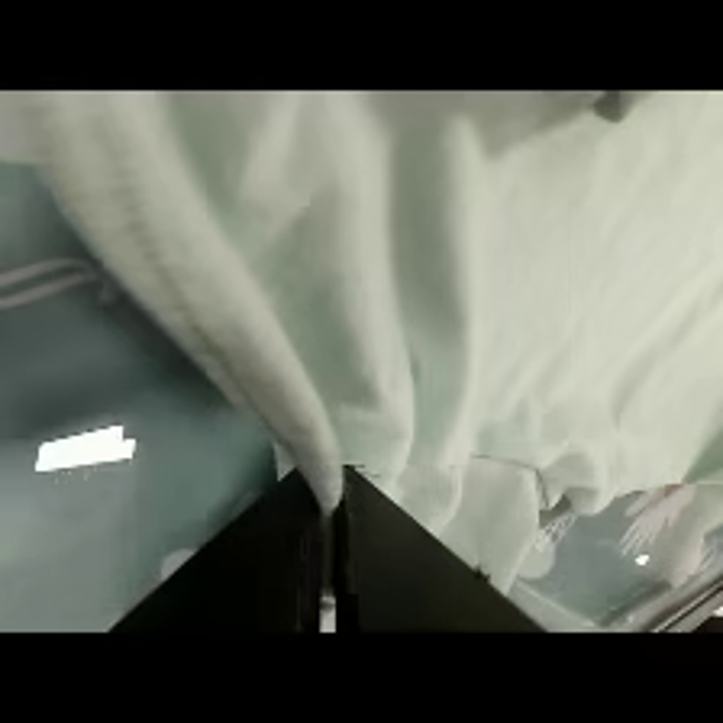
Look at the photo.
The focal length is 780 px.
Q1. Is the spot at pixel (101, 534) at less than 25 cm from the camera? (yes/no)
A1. yes

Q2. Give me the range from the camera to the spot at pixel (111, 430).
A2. 15.4 cm

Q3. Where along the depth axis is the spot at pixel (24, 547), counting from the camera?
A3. 15.4 cm

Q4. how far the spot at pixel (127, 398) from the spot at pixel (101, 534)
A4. 3.4 cm

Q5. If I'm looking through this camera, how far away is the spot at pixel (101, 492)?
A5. 16.0 cm

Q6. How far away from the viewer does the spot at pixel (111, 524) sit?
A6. 16.6 cm

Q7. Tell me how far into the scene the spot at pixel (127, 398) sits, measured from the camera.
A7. 15.2 cm

